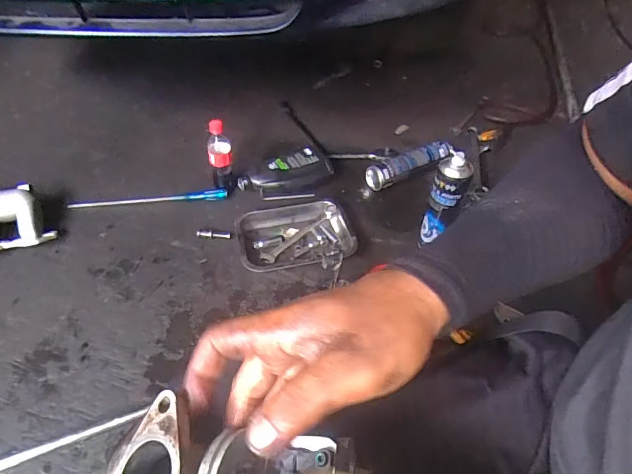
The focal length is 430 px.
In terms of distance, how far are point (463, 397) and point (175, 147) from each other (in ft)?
3.66

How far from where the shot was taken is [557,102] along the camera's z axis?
1498mm

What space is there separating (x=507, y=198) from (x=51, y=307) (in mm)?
870

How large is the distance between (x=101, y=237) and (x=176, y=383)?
43.5cm

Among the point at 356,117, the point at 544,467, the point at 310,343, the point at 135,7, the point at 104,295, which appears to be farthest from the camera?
the point at 356,117

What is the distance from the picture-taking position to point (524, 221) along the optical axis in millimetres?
312

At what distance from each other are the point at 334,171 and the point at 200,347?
900 mm

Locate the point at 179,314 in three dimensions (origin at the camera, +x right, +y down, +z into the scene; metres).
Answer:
(-0.273, 0.154, 0.834)

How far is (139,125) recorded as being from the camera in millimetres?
1247

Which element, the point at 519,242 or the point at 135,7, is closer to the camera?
the point at 519,242

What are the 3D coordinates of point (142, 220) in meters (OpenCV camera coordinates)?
(-0.429, -0.042, 1.025)

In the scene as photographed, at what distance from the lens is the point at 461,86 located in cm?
141.8

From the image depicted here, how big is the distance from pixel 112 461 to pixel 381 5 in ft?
2.57

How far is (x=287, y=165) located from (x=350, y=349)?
0.89 metres

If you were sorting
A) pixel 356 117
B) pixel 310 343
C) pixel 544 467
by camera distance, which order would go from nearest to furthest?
pixel 310 343 → pixel 544 467 → pixel 356 117

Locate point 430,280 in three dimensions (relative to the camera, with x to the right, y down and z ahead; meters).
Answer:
(0.070, 0.027, 0.265)

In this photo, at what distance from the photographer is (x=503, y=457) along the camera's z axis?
33.3 cm

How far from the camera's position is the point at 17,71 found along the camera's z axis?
56.66 inches

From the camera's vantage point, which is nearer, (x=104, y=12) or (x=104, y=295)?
(x=104, y=12)

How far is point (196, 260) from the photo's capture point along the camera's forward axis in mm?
934

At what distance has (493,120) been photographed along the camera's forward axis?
4.322ft

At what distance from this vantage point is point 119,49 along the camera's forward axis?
1353 mm
